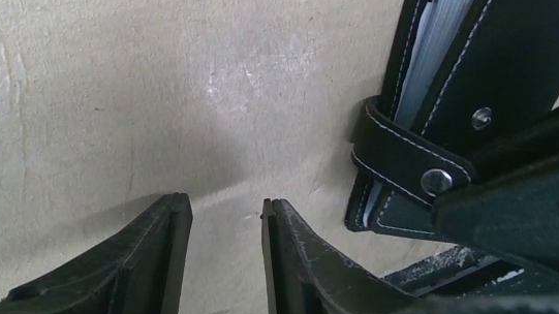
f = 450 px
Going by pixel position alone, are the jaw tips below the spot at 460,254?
No.

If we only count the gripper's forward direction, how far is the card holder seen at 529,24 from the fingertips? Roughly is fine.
Around 5cm to go.

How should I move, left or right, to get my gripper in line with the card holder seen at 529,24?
Right!

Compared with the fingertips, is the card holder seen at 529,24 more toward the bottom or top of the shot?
The card holder seen at 529,24 is nearer the top of the shot than the fingertips.

